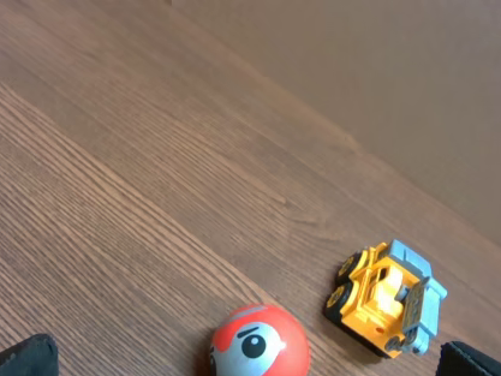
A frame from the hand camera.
with the gripper stationary, does the yellow toy truck need to move left to line up with it?

yes

Horizontally in the photo, is the path from the round red toy to the yellow toy truck to the right or to the left?

right

